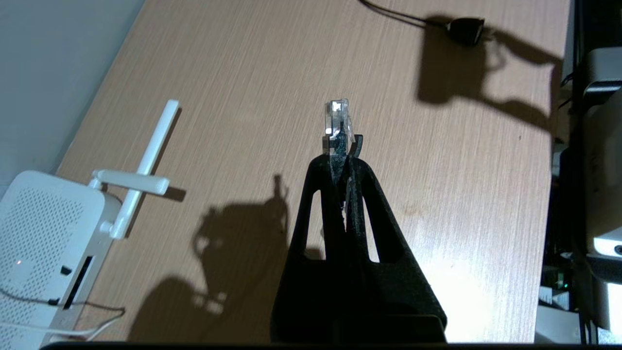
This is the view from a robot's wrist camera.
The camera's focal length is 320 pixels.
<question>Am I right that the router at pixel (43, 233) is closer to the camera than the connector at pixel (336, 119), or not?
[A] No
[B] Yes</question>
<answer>[A] No</answer>
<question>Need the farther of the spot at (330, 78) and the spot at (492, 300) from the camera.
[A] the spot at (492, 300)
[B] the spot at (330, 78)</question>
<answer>[B] the spot at (330, 78)</answer>
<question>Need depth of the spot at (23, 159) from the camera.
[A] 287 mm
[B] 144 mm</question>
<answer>[A] 287 mm</answer>
